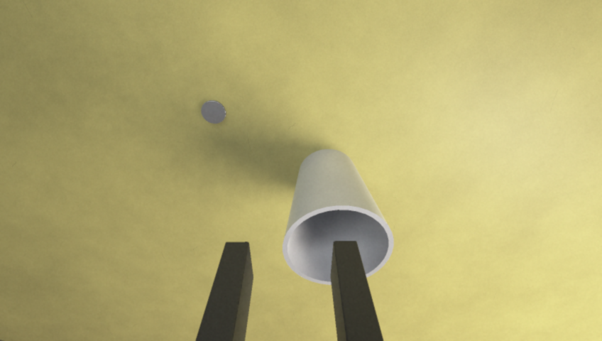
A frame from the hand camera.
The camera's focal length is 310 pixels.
Operator: Which way should the end effector shift to line up with the coin near x=213, y=111, left or right?
Robot: left
Operator: left or right of the gripper, the cup near x=317, y=234?
Robot: right
Operator: Estimate the left/right move needed to align the gripper with the surface at x=589, y=310.
Robot: right: 35.0 cm
Operator: Are you pointing at the surface at x=230, y=108 closely enough that the miss is under 3.6 cm? Yes or no?
Robot: no
Operator: how much to nudge the hand left or right for the surface at x=300, y=262
Robot: right: 0.4 cm
Operator: Teleop check — nudging the hand 19 cm forward, would it still be short of the cup near x=317, y=234? Yes or no?
Robot: no
